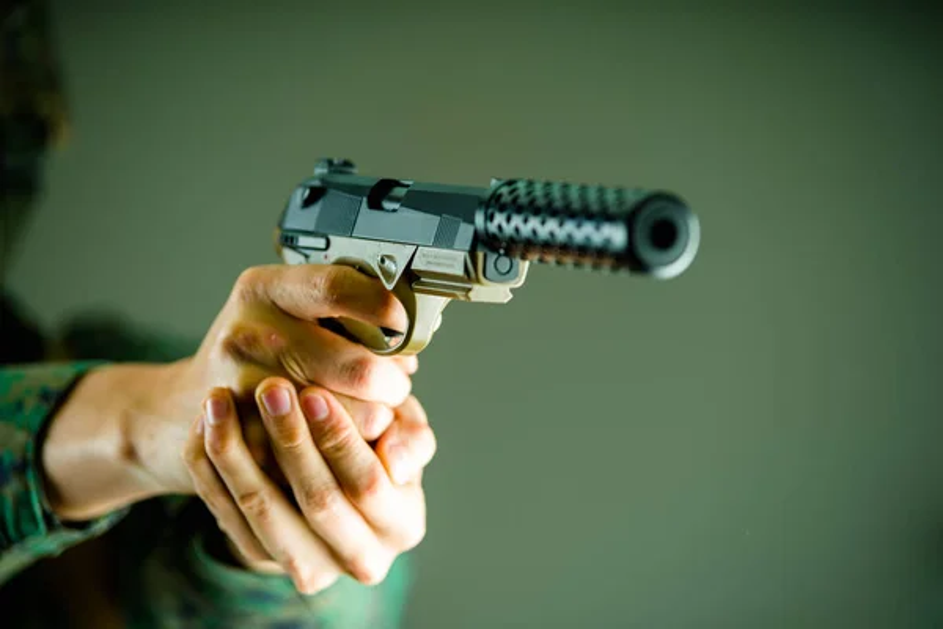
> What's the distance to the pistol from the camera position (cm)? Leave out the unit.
46.0
